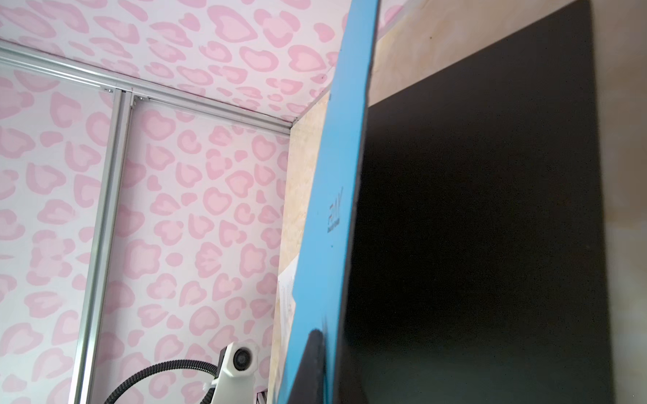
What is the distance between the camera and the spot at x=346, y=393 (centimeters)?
6.3
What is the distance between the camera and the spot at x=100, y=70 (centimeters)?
54.6
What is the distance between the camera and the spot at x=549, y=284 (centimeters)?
14.1
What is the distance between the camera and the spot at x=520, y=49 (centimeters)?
17.2
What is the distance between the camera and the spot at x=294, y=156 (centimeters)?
62.5
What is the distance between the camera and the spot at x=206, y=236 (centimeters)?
66.0
